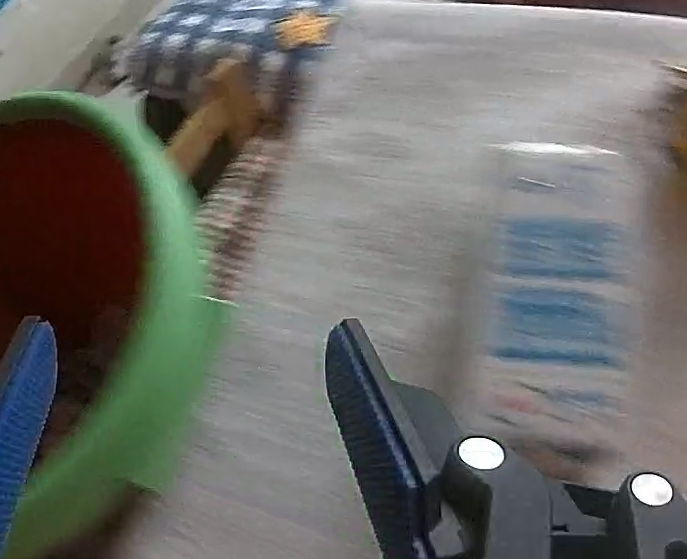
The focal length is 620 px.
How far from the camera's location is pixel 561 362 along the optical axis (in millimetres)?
180

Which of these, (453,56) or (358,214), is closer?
(358,214)

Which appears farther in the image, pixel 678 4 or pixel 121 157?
pixel 678 4

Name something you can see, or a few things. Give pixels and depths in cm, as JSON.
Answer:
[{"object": "blue-and-white milk carton", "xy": [558, 299], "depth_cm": 19.0}]

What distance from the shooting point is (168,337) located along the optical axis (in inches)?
8.01

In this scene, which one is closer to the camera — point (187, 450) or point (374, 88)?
point (187, 450)

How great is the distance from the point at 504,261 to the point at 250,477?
0.116 m

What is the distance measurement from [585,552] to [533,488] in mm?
16

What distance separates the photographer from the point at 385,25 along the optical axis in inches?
12.83

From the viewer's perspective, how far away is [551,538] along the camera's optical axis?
7.4cm

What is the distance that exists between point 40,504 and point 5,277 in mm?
220

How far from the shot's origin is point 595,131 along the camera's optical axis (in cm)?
26.5

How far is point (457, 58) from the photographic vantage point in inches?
11.94

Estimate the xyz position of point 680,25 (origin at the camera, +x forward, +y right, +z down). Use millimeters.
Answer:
(285, 197, -126)

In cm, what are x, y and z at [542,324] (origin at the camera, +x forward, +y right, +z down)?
(18.8, 6.3, 1.5)

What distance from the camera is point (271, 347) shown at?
0.243 metres

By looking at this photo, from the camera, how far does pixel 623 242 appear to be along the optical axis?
0.195 meters

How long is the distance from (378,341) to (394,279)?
0.027 m
